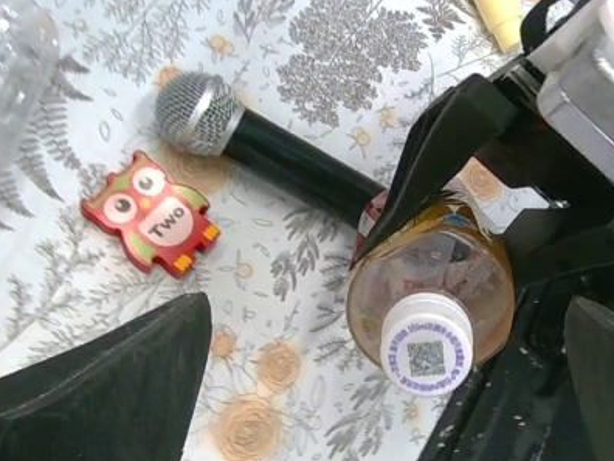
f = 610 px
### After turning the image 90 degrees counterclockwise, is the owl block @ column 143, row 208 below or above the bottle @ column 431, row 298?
below

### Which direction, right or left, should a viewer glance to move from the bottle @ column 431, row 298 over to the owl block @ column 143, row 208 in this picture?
left

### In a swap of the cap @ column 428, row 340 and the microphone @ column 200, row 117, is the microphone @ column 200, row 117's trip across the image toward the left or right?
right

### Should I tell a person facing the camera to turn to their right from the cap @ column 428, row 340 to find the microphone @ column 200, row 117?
yes

